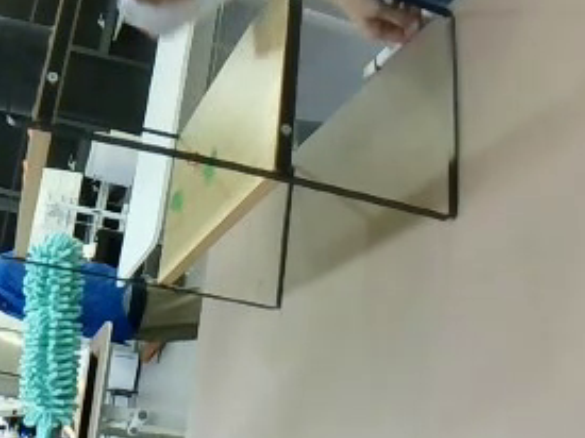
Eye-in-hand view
The surface at (537,220) is how far from the camera?
(a) 0.969 meters (b) 0.518 meters (c) 0.277 meters (d) 1.812 meters
(b) 0.518 meters
What's the depth of the surface at (324,175) in this frame?
(a) 0.919 meters (b) 1.655 meters (c) 2.981 meters (d) 5.369 meters
(a) 0.919 meters
How much extra distance from the camera does the surface at (101,222) have compared with the surface at (439,288)?
(a) 2.470 meters (b) 4.317 meters
(b) 4.317 meters
In three-dimensional space, how far apart are the surface at (5,171) and the surface at (324,175)?
(a) 3.353 meters (b) 4.970 meters
(b) 4.970 meters
Which of the two, the surface at (407,319) or the surface at (122,166), is further from the camera?
(a) the surface at (122,166) (b) the surface at (407,319)
(a) the surface at (122,166)
Estimate how far the surface at (407,319) lies from the surface at (101,222) in the physical scene.
(a) 4.489 meters (b) 9.590 meters (c) 2.101 meters (d) 0.983 meters
(a) 4.489 meters
What's the camera depth reading for the surface at (5,171)?
(a) 1.122 meters (b) 2.459 meters (c) 5.387 meters
(c) 5.387 meters
